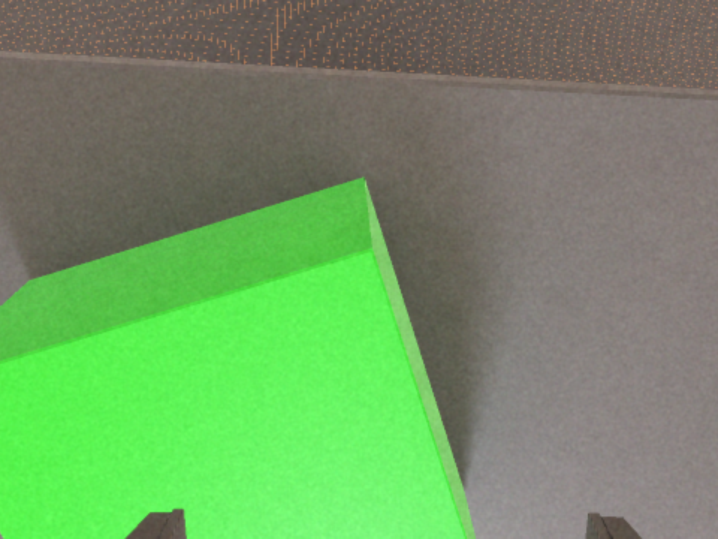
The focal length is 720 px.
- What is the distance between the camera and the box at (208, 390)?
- 23.7 cm from the camera.
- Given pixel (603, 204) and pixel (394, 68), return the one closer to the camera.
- Pixel (603, 204) is in front.
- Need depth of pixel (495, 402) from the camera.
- Somewhere near 35.1 cm.
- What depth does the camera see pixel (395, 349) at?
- About 23.3 cm.
